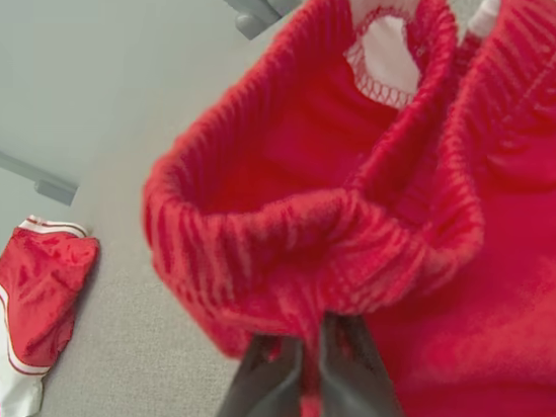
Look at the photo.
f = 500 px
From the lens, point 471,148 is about 0.133m away.
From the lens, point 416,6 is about 0.125m away.
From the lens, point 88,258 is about 0.458m away.
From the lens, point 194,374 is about 0.282m away.
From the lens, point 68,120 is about 1.125m away.
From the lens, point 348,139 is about 0.133m away.
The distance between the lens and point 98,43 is 0.879m.
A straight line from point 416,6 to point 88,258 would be 0.402m long.
